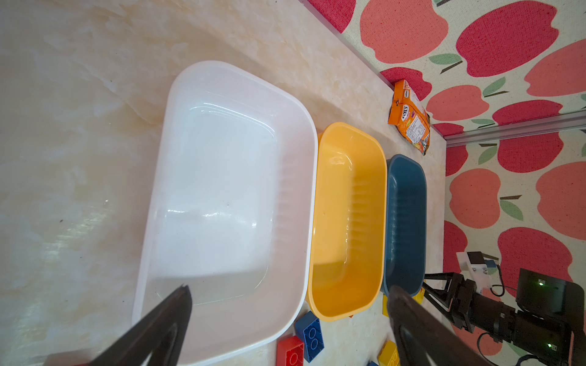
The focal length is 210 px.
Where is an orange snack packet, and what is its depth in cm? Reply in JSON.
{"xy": [410, 119], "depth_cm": 49.7}
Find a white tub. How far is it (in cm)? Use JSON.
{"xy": [222, 174], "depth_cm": 24.5}
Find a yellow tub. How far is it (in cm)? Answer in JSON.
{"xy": [349, 221], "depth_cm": 38.0}
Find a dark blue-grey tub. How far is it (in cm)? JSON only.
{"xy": [406, 221], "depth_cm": 46.2}
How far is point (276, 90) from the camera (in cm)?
22.1
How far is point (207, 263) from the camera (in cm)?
23.1
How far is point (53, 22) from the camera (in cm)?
17.0
